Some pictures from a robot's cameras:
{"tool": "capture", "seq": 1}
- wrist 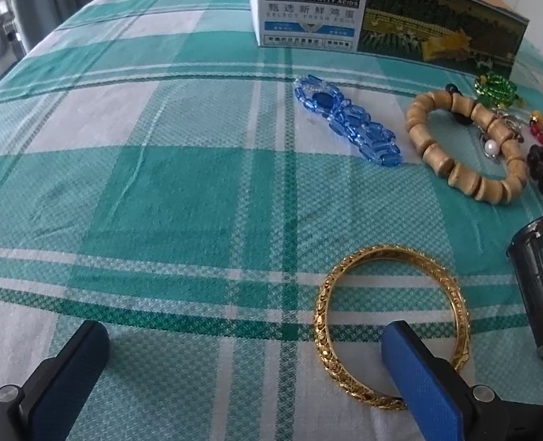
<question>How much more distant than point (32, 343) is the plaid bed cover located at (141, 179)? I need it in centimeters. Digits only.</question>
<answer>5.4</answer>
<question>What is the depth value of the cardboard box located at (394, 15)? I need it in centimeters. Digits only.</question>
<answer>22.0</answer>
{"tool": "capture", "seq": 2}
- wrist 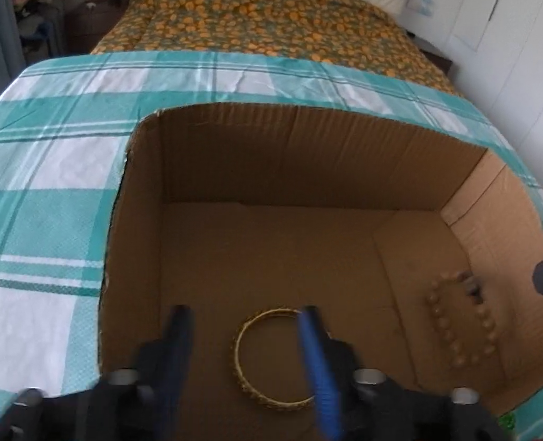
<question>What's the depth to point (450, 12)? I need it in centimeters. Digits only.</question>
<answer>196.8</answer>
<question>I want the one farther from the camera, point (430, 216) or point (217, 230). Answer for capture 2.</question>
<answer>point (430, 216)</answer>
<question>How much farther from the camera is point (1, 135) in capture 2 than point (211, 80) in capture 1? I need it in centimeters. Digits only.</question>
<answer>5.9</answer>
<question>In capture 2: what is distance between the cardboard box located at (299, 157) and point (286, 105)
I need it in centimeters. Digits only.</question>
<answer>4.5</answer>
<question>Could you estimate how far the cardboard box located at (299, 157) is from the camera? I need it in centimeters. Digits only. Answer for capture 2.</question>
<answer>22.8</answer>
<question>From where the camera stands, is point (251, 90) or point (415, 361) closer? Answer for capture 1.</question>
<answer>point (415, 361)</answer>
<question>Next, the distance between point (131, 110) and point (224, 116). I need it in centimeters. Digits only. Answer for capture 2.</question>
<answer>19.6</answer>
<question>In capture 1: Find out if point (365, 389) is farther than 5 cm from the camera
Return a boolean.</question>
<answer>True</answer>
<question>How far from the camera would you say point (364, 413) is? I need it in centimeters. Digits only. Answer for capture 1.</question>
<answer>9.4</answer>
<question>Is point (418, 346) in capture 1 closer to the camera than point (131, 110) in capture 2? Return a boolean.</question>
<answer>True</answer>
